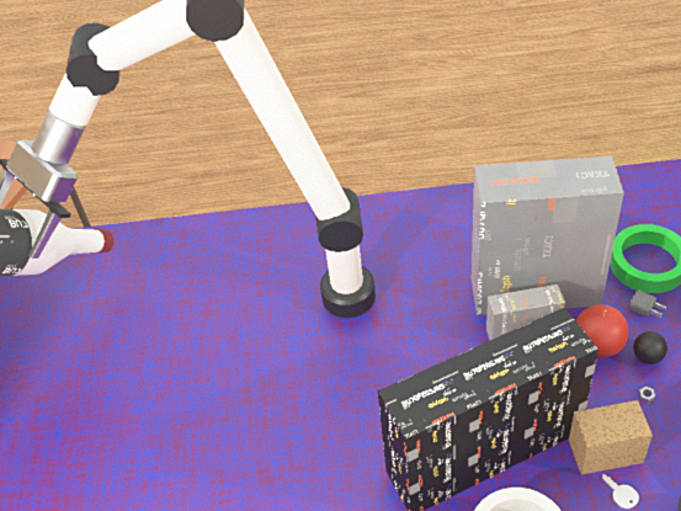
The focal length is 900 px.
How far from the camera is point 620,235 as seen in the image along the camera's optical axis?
1178 millimetres

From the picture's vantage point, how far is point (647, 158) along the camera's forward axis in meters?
2.326

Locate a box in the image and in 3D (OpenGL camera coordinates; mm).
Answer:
[521, 308], at (216, -63, -1057)

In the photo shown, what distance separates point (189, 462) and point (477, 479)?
0.328 m

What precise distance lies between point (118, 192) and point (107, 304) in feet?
4.113

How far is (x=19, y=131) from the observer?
2620 mm

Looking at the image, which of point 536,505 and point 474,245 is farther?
point 474,245

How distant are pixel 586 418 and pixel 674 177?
0.482m

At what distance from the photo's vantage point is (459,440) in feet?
2.940

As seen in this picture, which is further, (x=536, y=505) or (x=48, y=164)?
(x=48, y=164)

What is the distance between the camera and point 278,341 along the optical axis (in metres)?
1.143

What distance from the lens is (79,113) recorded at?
0.980 meters

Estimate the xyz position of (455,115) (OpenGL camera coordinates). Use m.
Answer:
(0.323, 0.396, -2.508)

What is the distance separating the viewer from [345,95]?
2.608m

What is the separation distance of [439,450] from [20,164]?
0.549 metres

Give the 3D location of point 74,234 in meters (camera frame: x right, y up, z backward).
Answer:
(-0.321, 0.026, -1.114)

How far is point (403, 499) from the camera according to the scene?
0.972 meters
